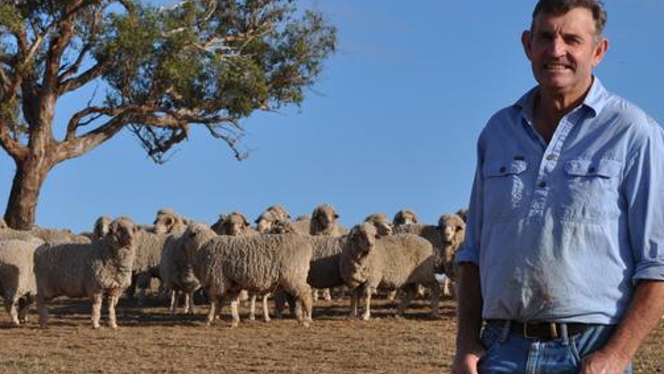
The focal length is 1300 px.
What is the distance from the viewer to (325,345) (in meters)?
16.6

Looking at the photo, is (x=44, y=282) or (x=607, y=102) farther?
(x=44, y=282)

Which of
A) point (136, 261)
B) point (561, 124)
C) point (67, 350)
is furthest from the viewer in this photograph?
point (136, 261)

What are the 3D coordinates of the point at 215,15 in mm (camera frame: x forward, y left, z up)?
(45050, 3999, 5910)

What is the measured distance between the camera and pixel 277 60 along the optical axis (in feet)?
147

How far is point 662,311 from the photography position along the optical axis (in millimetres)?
4106

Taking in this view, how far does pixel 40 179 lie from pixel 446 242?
21.9 meters

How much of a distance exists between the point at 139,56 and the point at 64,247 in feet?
68.3

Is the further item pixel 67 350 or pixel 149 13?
pixel 149 13

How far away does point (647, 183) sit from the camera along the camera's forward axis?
4190 mm

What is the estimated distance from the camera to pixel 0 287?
20.6m

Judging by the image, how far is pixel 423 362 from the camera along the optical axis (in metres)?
14.9

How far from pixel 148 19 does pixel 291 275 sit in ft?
73.1

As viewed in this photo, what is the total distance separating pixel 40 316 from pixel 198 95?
2363cm

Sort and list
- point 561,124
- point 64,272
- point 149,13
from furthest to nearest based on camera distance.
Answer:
point 149,13 → point 64,272 → point 561,124

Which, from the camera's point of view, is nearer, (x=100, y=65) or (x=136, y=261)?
(x=136, y=261)

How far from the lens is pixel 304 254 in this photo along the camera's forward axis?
64.6ft

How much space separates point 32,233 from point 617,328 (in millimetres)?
25284

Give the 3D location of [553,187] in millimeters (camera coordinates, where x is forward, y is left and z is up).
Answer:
(4243, -724, 0)

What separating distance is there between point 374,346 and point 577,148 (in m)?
12.3

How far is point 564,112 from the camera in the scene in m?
4.39

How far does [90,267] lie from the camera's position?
19.3 metres

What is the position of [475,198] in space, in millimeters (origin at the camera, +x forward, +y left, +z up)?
(4576, -506, -42)
